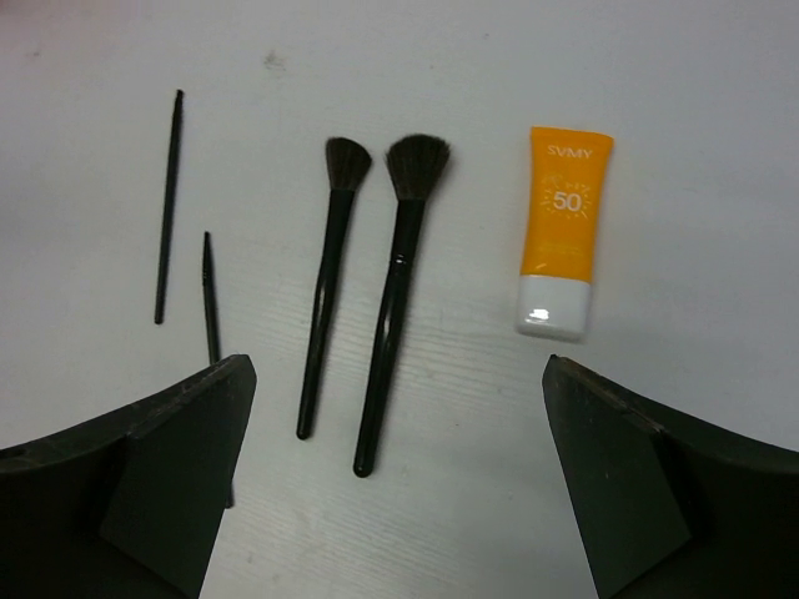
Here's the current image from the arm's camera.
Which side of the larger brush at x=393, y=312, right or left in the image, would need padding to protect it from a sideways knock against the orange-white tube?
a: right b: left
-> a
After a vertical flip (top swapped with bottom), which half of the image would the orange-white tube be in, left or right?
a: left b: right
-> b
Suppose the robot picks up the larger brush at x=393, y=312, then the outer pencil at x=167, y=206. Which way does its hand move between the picks, right or left?
a: right b: left
-> b
If the next step is backing off from the inner pencil at x=211, y=300, which way, left or right in the camera image, should the gripper head?
a: right b: left
-> a
